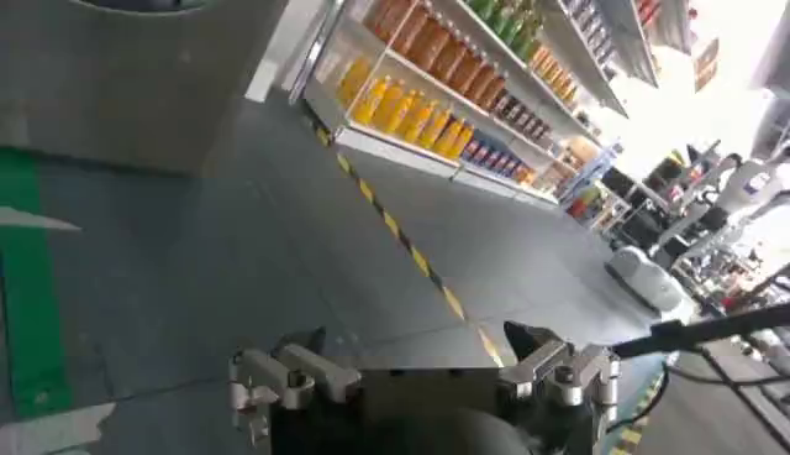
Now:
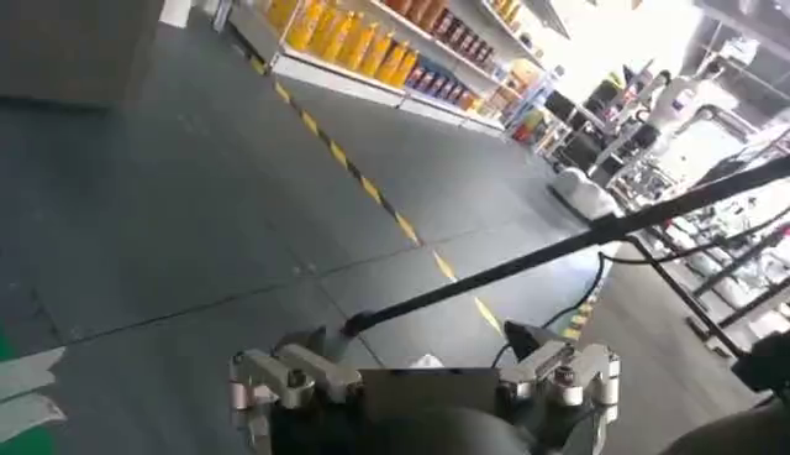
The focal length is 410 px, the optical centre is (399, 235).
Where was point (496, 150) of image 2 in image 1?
[550, 224]
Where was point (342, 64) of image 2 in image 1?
[400, 137]
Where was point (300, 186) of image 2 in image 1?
[351, 253]
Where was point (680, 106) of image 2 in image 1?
[754, 190]
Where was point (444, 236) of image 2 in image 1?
[492, 314]
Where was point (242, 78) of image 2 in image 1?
[307, 148]
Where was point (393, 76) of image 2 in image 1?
[449, 149]
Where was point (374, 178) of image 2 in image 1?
[423, 249]
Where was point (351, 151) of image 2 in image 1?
[403, 221]
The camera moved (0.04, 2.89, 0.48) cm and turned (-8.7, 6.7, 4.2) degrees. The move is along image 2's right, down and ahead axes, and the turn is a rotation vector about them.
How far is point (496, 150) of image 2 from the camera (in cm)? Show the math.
Match in image 1: (550, 224)
Lens distortion: small
Corrected for the turn = (550, 224) rotated by (8.7, -6.7, -4.2) degrees = (496, 153)
Disparity in y = 153 - 150 = 3 px, too small to triangulate
Estimated depth ≈ 379.7 cm
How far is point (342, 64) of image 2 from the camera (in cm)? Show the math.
Match in image 1: (400, 137)
Lens distortion: small
Corrected for the turn = (400, 137) rotated by (8.7, -6.7, -4.2) degrees = (341, 69)
Disparity in y = 69 - 64 = 5 px, too small to triangulate
Estimated depth ≈ 191.7 cm
